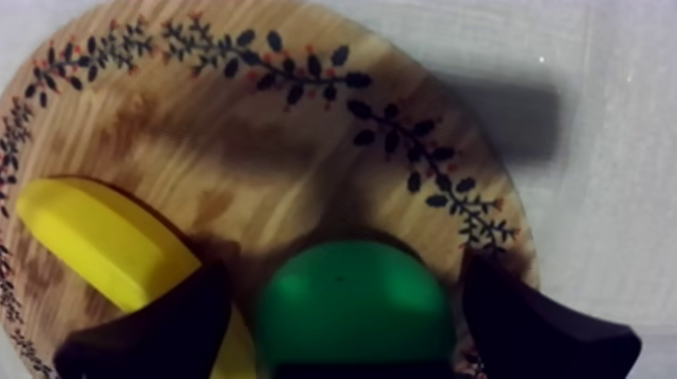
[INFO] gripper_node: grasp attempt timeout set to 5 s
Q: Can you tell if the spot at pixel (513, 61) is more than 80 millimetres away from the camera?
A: yes
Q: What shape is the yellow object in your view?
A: It is long and slightly curved, like a banana.
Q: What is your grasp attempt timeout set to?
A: My grasp attempt timeout is set to 5 s.
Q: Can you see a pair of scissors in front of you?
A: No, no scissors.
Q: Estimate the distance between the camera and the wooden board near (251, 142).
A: roughly 146 millimetres
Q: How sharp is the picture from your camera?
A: Soft and somewhat blurry.
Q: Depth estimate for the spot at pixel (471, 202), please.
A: roughly 140 millimetres
